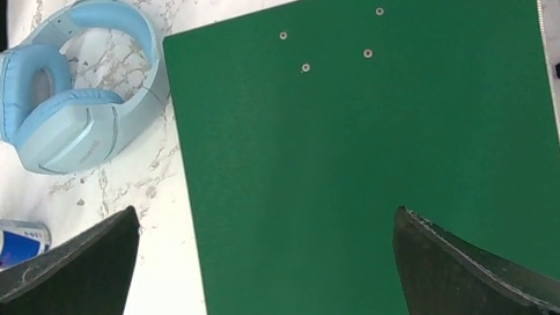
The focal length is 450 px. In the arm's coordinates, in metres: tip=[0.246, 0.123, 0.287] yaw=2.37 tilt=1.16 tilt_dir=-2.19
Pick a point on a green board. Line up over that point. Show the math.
Green board: at (365, 136)
Spot straight below the gripper: (367, 259)
Offset right in the image ≈ 0.008 m
Offset up in the image ≈ 0.099 m
Image right, in the arm's axes = (cos(yaw), sin(yaw)) = (cos(2.37), sin(2.37)) = (-0.717, 0.697)
Image up, in the arm's axes = (-sin(yaw), cos(yaw)) = (-0.697, -0.717)
Move = offset right * image right + offset up * image up = 0.008 * (-0.717, 0.697) + 0.099 * (-0.697, -0.717) = (-0.075, -0.065) m
Target = tip + move = (0.246, 0.123) + (-0.075, -0.065) = (0.171, 0.058) m
Distance to move = sqrt((-0.075)^2 + (-0.065)^2) = 0.099 m
Lined up before the move (within 0.02 m)? 0.099 >= 0.02, so no
